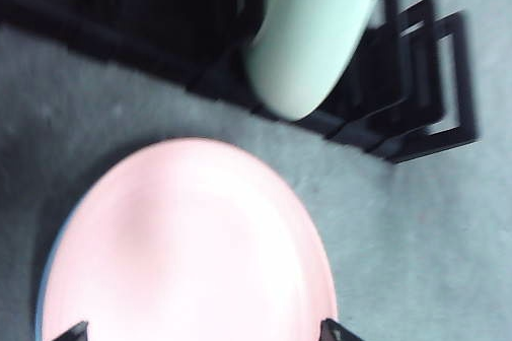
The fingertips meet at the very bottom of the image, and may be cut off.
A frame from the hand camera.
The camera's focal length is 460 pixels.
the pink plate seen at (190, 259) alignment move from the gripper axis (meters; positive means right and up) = [-0.011, -0.048]
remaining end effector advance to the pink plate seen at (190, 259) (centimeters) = 15.3
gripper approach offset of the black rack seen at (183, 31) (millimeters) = 221
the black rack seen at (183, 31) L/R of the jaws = left
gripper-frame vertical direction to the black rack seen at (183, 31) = up
